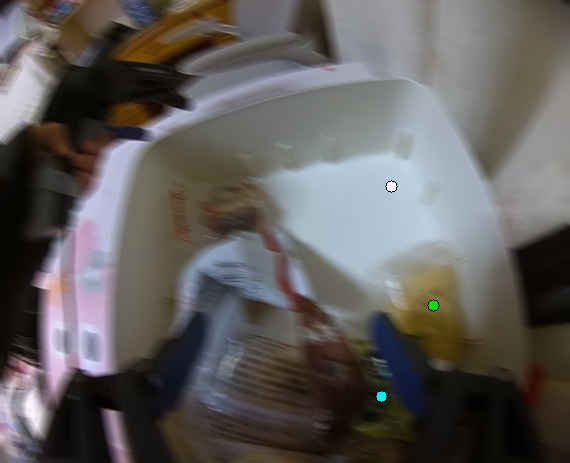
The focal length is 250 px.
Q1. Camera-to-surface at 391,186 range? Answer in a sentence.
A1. It's 20.9 centimetres away.

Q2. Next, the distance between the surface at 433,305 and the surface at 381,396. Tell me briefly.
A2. 7.0 centimetres or so.

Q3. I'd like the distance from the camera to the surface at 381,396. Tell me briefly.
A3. About 10.8 centimetres from the camera.

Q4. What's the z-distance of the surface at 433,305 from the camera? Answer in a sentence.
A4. The camera is 13.8 centimetres from the surface at 433,305.

